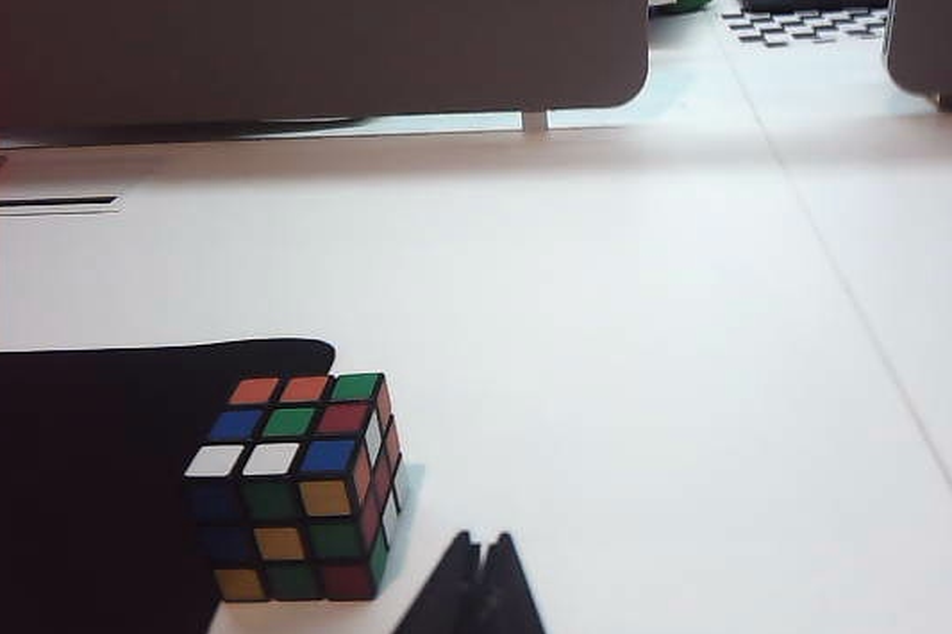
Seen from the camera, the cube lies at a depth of 0.268 meters.
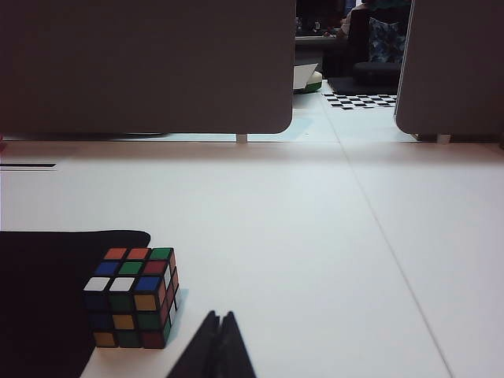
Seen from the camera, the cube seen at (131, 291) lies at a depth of 0.264 meters.
